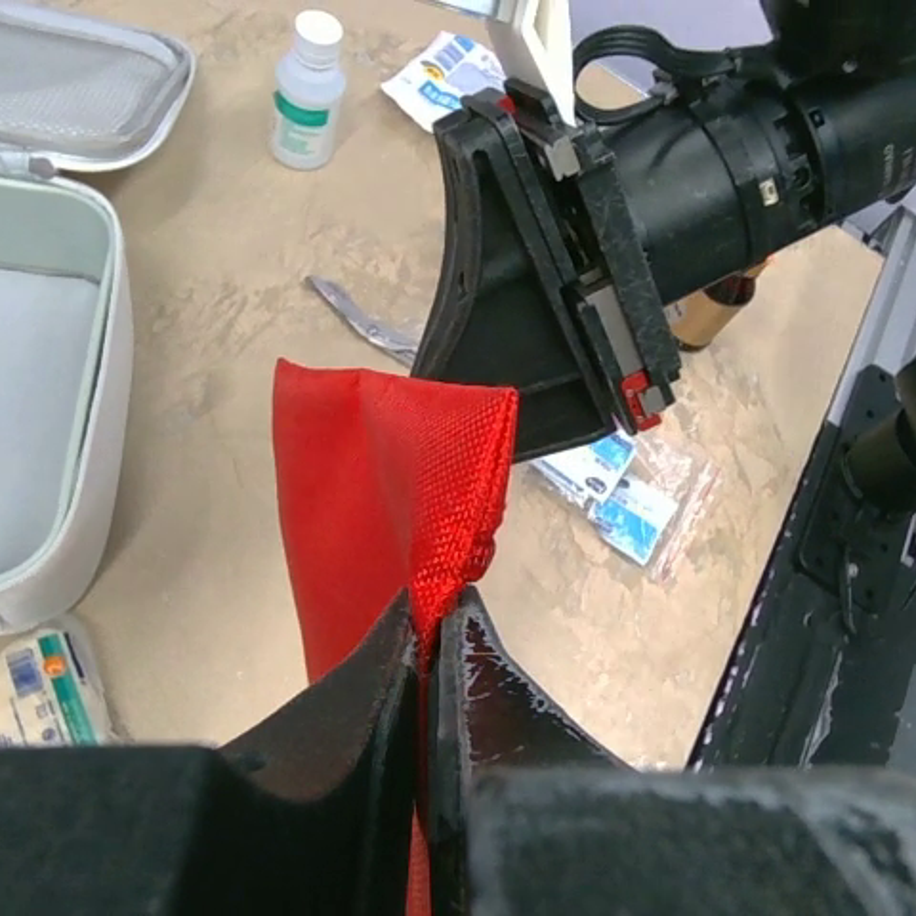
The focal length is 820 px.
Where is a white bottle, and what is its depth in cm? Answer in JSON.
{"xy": [308, 71], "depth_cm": 50.5}
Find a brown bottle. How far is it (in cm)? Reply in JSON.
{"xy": [695, 325], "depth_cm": 57.9}
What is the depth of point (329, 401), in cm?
16.7
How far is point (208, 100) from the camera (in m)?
0.576
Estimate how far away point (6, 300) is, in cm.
46.4
